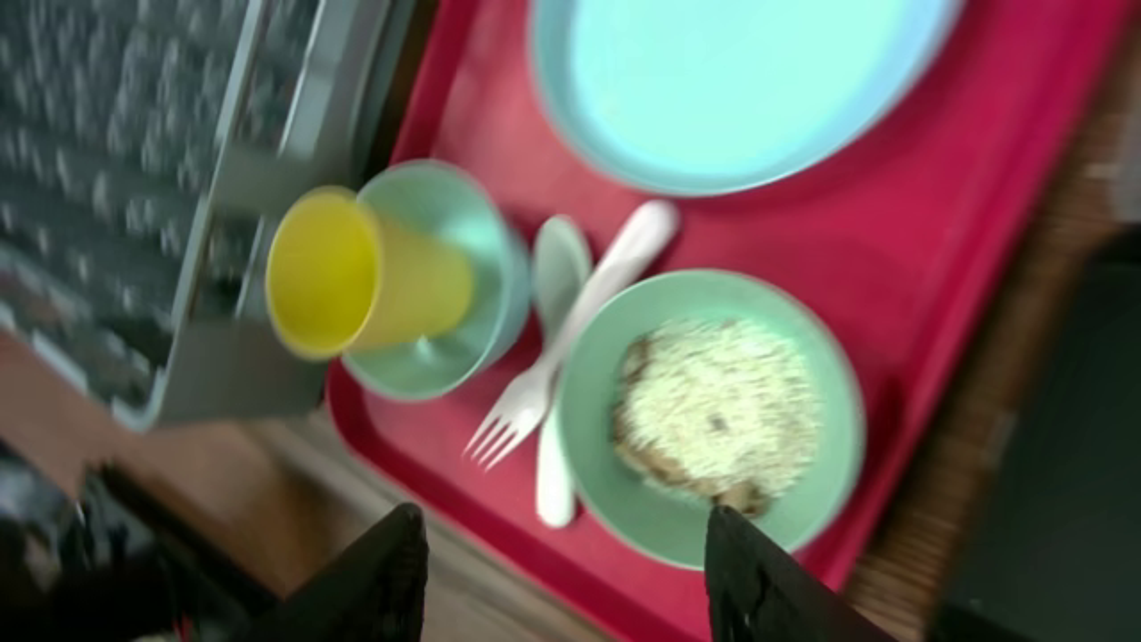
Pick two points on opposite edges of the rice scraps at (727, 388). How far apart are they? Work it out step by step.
Real size: about 8.1 cm
Edges: (691, 492), (750, 322)
Size in the image = sqrt((750 - 691)^2 + (492 - 322)^2) = 180 px
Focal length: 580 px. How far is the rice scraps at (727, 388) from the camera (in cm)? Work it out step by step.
Distance = focal length * real size / size in the image = 580 * 8.1 / 180 = 26.1 cm
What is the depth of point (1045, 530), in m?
0.22
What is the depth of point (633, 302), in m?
0.25
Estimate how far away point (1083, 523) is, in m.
0.21
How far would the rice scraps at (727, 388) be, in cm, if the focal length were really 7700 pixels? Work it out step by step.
Distance = focal length * real size / size in the image = 7700 * 8.1 / 180 = 346.5 cm
